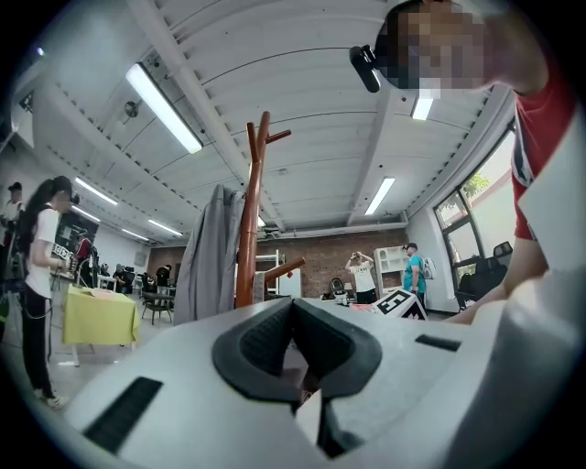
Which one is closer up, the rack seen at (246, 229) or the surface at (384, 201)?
the rack seen at (246, 229)

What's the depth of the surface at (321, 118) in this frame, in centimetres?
135.6 centimetres

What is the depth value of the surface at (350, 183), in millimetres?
2500 millimetres

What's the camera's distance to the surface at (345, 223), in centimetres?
400.3 centimetres

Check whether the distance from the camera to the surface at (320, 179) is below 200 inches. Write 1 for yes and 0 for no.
1

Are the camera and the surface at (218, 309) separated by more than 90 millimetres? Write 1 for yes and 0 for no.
1

